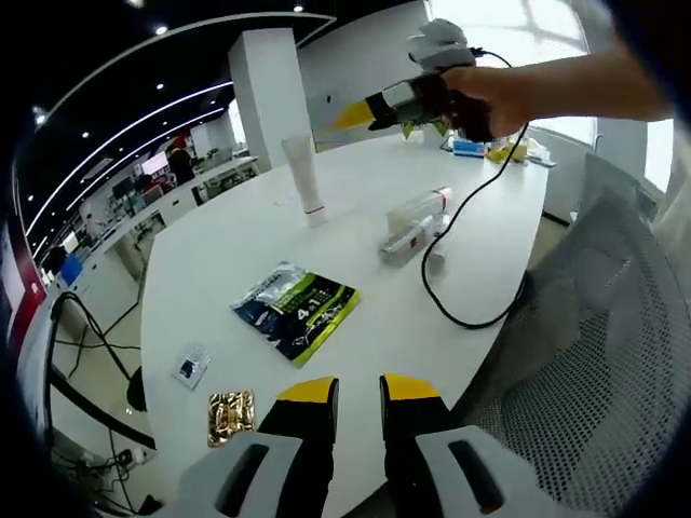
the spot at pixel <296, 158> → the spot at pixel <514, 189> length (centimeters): 56.1
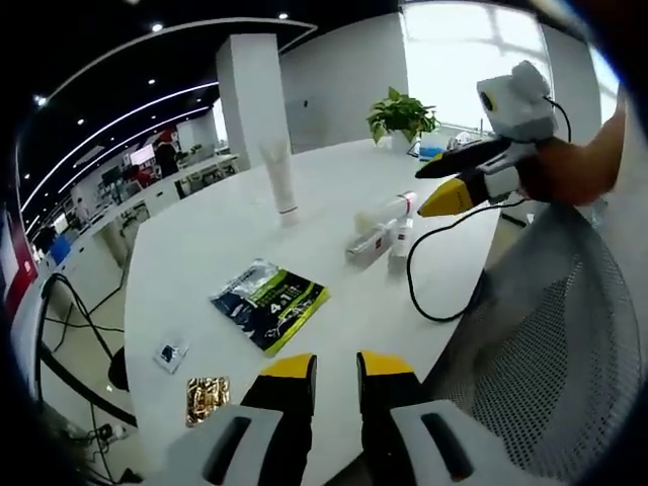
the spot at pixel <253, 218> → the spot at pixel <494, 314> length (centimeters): 53.3
